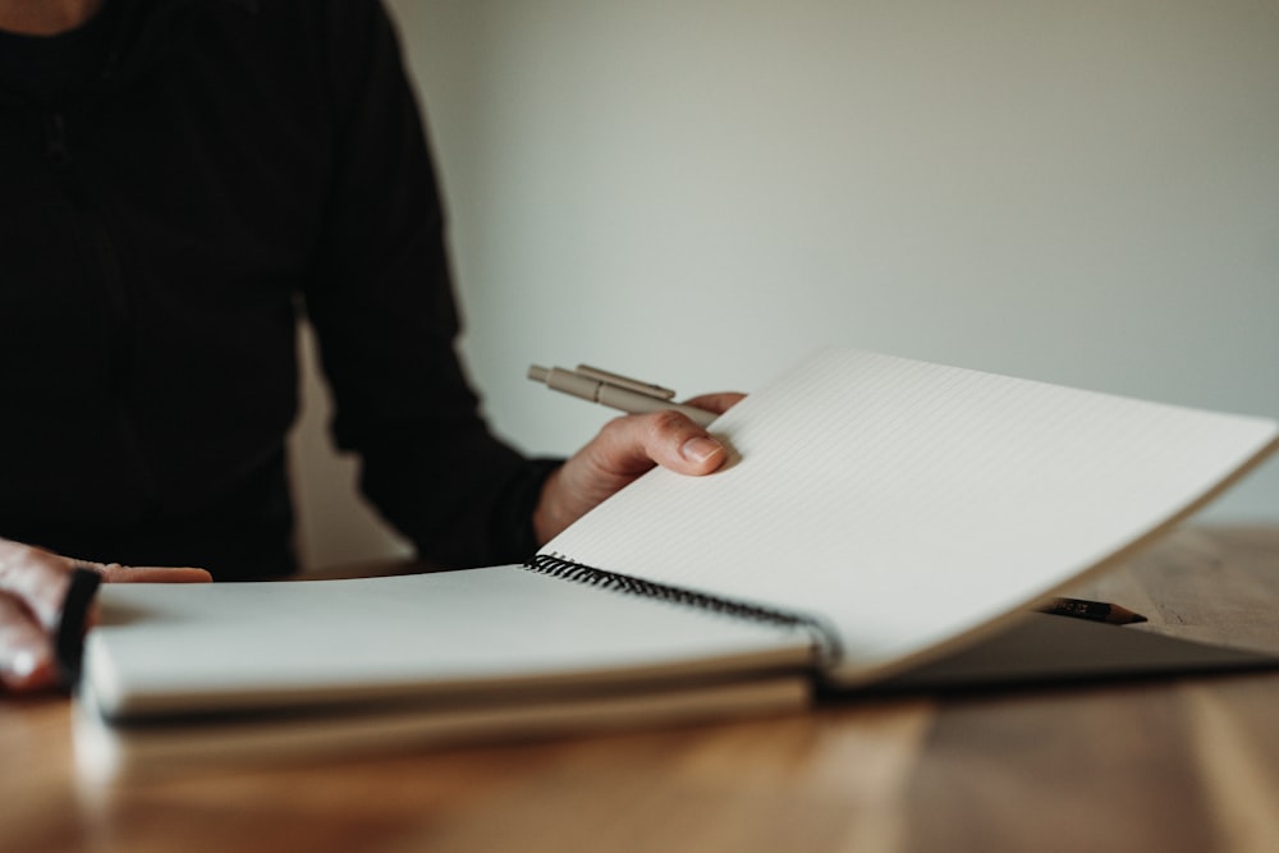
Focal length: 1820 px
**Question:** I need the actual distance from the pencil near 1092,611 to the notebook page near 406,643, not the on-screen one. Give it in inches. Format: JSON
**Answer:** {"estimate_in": 7.3}

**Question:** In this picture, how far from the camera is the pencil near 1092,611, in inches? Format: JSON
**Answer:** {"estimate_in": 18.5}

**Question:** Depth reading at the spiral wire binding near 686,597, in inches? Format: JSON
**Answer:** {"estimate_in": 16.7}

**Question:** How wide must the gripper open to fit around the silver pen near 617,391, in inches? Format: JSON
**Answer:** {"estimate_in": 0.4}

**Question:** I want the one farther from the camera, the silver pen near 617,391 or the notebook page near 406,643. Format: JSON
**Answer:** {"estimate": "silver pen"}

